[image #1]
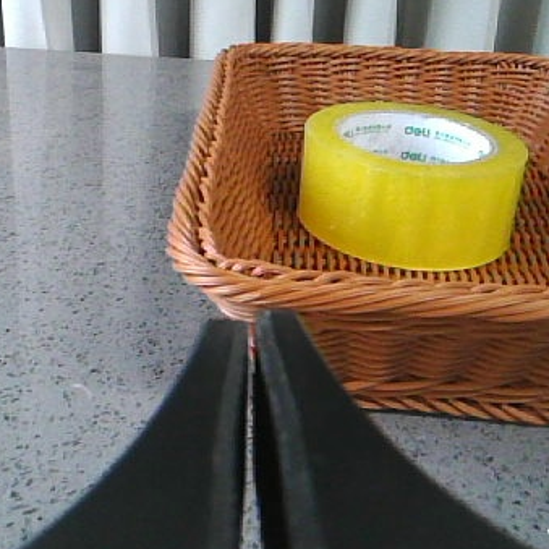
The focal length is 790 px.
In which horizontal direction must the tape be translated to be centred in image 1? left
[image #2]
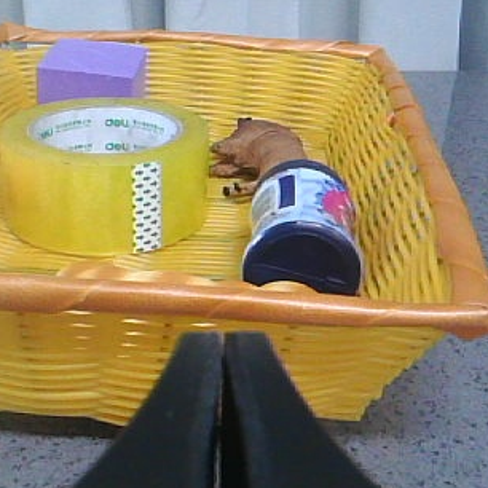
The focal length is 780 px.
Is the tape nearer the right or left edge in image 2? left
